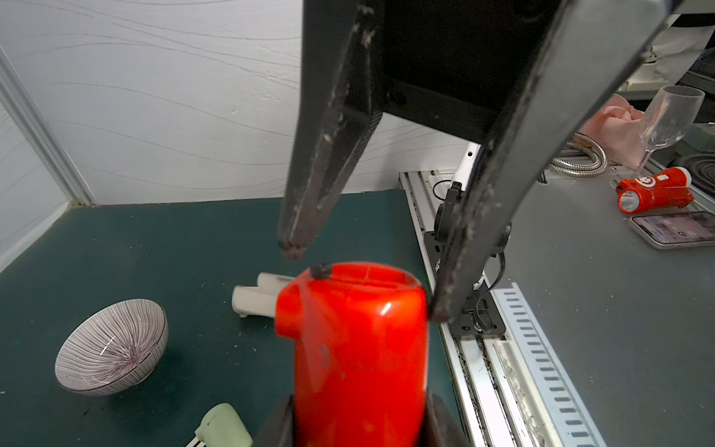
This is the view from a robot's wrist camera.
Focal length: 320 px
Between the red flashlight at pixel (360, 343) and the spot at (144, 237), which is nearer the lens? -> Going with the red flashlight at pixel (360, 343).
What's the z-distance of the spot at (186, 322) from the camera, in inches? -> The spot at (186, 322) sits about 17 inches away.
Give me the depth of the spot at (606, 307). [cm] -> That's 43 centimetres.
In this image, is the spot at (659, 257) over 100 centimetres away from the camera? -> no
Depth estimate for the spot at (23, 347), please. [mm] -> 421 millimetres, roughly.
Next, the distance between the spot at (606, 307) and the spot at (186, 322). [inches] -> About 23 inches apart.
